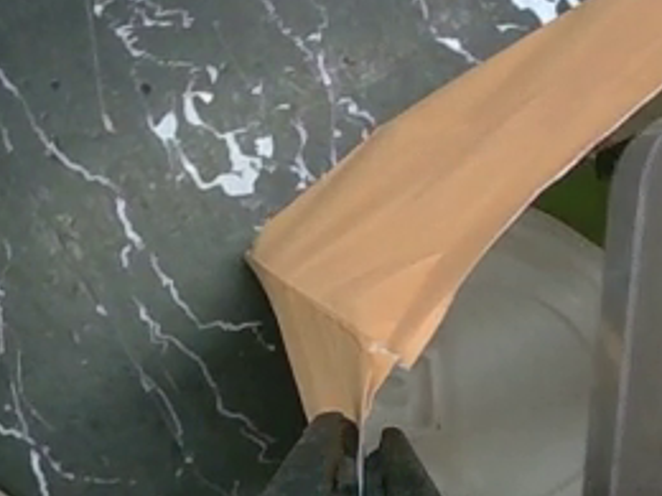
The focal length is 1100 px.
Query: How far does the surface at 154,281 lie from the point of view of this shot? Give it in millimetres. Digits only.
Result: 380
Query: Straight-line distance, the surface at 324,72 to the surface at 276,41? Give it in millimetres. Digits only.
Result: 20
Query: Tell me the distance from the camera to the surface at 36,146. Give it in millimetres. Digits only.
Result: 376
Query: Could you work out the distance between the surface at 36,146 and the surface at 154,281? Give it in millimetres. Digits only.
Result: 59
Query: Depth of the surface at 110,120 from the viewer? Give it in millimetres. Digits only.
Result: 380
Query: If I'm looking through this camera, how far away is the surface at 11,349? Give it in millimetres. Digits only.
Result: 372
Query: How far from the camera would you say the surface at 276,41 is? Give it in millimetres. Digits only.
Result: 390
Query: Is the surface at 80,357 less than 200 millimeters from the camera?
Result: no
